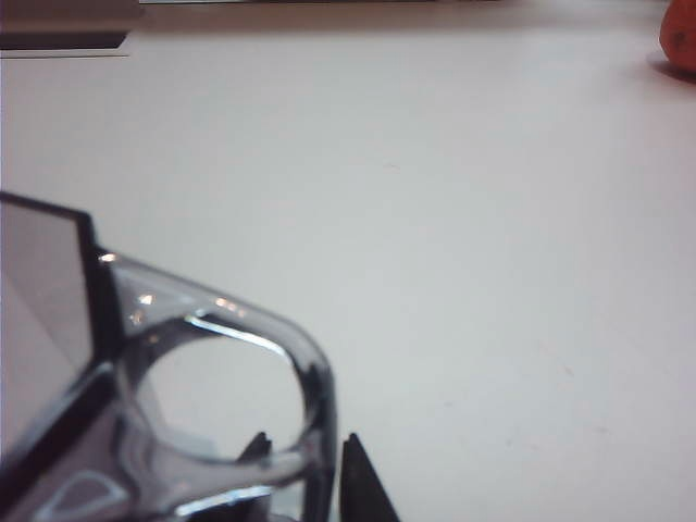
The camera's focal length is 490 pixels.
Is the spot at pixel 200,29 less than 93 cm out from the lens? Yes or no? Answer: yes
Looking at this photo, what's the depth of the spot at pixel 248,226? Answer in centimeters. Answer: It's about 24.0 cm away.
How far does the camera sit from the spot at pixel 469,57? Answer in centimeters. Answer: Maybe 41.7 cm.
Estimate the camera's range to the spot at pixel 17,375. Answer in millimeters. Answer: That's 166 mm.
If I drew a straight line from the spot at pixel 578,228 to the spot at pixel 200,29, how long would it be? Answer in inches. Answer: Approximately 15.3 in.
